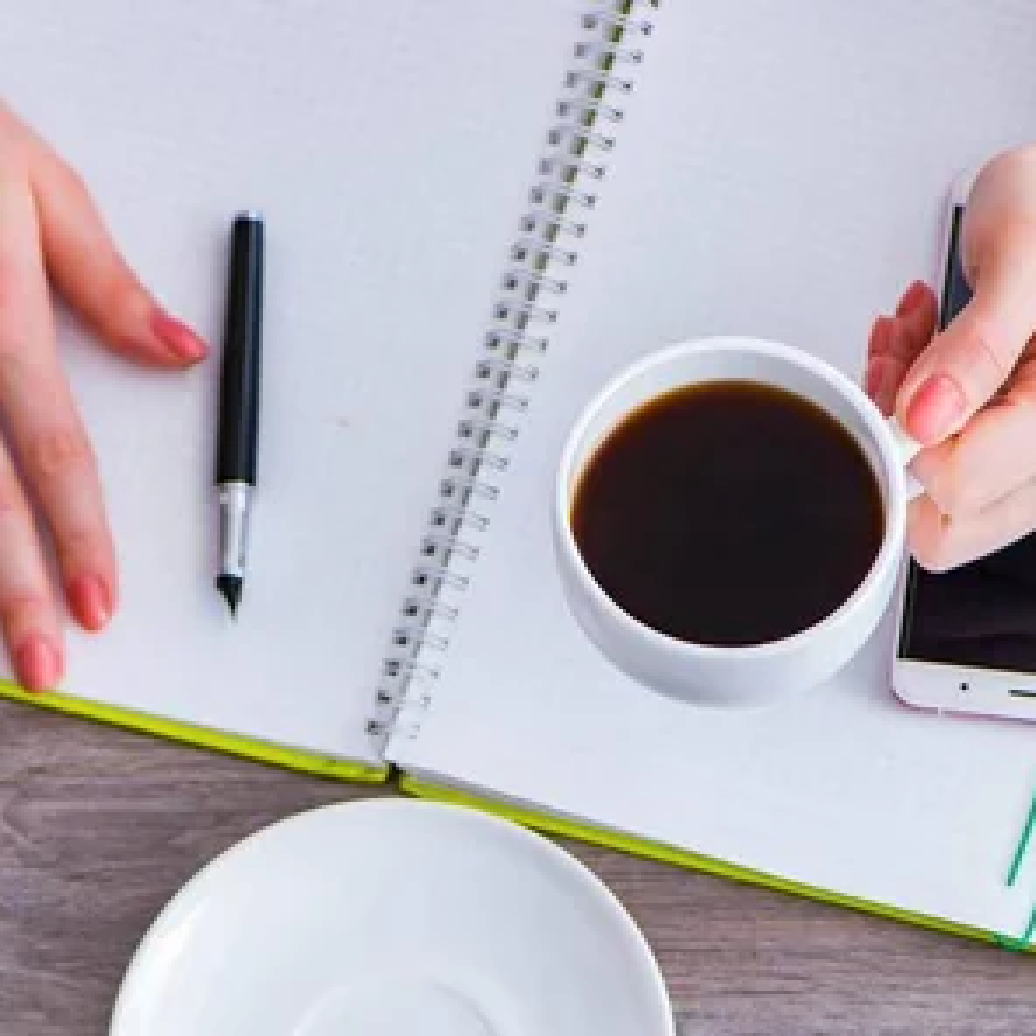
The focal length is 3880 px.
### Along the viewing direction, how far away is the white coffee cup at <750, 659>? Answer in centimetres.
Around 85.9cm.

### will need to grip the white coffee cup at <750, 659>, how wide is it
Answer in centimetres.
Looks like 8.2cm.

